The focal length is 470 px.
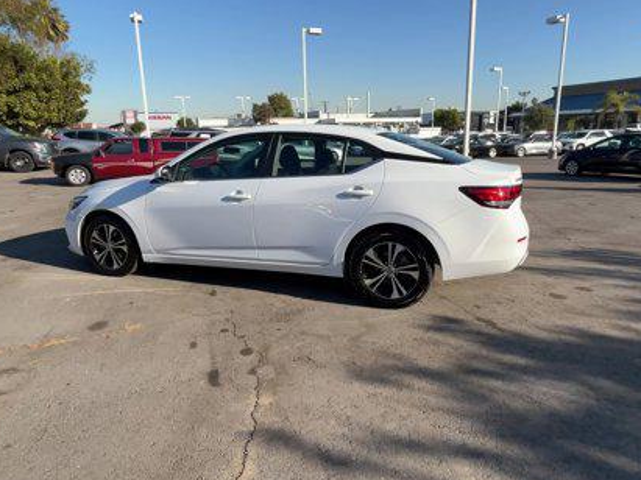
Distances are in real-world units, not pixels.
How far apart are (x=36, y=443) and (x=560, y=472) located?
9.01 ft

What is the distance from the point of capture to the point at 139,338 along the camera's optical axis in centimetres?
380

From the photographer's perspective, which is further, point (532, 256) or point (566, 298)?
point (532, 256)

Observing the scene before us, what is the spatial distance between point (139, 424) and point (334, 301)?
210 cm

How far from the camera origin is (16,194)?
12174mm

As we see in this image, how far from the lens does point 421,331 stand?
3.80 metres

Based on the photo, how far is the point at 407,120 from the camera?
7832 cm

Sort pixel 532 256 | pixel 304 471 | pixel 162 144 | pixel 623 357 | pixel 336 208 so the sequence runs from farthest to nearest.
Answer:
1. pixel 162 144
2. pixel 532 256
3. pixel 336 208
4. pixel 623 357
5. pixel 304 471

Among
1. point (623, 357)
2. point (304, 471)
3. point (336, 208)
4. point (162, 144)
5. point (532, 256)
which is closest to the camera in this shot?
point (304, 471)

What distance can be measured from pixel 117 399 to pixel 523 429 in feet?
7.99

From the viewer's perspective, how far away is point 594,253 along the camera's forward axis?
5962mm

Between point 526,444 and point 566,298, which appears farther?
point 566,298

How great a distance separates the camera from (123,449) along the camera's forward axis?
2.57 m

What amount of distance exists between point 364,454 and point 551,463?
938mm

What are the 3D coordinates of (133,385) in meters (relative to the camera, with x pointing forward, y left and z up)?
(3.16, 1.24, -0.96)

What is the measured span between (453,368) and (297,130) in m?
2.54

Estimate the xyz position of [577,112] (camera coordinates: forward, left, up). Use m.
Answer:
(70.55, -39.93, 19.79)

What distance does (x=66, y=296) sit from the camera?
4.73 metres

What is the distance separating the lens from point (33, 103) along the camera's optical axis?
101 feet

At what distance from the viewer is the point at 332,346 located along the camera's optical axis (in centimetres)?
359

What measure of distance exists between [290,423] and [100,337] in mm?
1976

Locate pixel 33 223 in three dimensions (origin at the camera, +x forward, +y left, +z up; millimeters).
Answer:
(8289, 5045, 305)

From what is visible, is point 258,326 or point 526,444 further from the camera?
point 258,326
